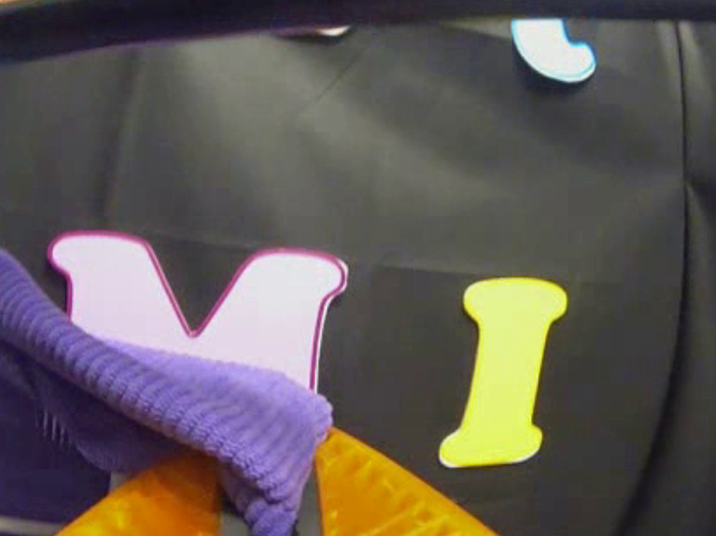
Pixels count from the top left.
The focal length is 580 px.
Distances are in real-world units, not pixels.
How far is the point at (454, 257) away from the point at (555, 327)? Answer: 0.181 m
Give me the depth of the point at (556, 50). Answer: 0.731 m
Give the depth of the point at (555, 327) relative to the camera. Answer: 0.700 m
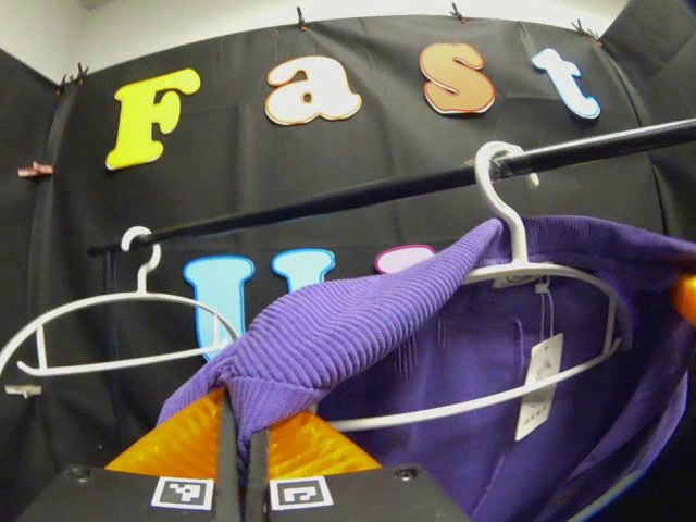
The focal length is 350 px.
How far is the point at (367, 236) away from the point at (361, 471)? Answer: 0.611 m
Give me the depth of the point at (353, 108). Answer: 0.721 m
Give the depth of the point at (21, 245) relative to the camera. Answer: 0.617 m
